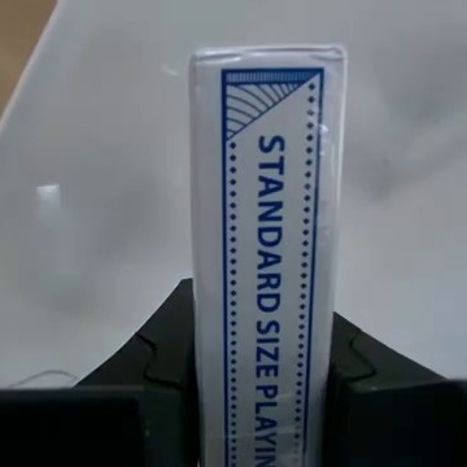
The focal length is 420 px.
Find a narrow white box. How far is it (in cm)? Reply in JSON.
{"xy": [266, 90], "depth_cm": 5.2}
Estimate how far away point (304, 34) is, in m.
0.144
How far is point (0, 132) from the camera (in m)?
0.136
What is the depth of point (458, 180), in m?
0.177
